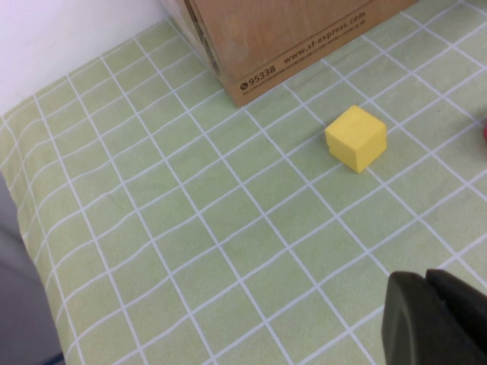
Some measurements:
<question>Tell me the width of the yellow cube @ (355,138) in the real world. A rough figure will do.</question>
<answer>Around 2 inches, I'd say.</answer>
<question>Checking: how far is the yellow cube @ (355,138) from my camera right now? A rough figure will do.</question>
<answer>Estimated at 15 inches.</answer>
